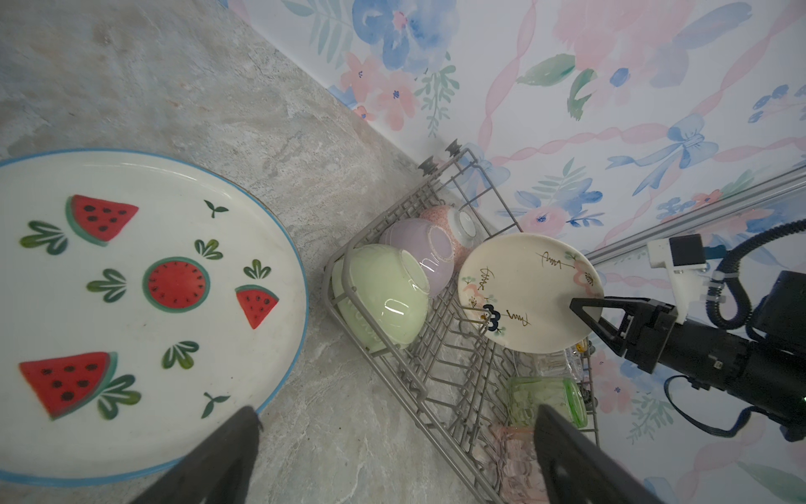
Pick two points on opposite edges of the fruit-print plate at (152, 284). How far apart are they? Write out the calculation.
Actual size ≈ 20.1 cm
Opposite edges: (153, 155), (153, 471)
Size in the image = 471 - 155 = 316 px
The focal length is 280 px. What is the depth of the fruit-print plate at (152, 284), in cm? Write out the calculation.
Distance from the camera = focal length × actual size / size in the image = 280 × 20.1 / 316 = 17.8 cm
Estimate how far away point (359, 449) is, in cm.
27.3
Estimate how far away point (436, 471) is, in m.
0.323
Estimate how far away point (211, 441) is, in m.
0.077
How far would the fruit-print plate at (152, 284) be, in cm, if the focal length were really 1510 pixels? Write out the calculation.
Distance from the camera = focal length × actual size / size in the image = 1510 × 20.1 / 316 = 96.0 cm
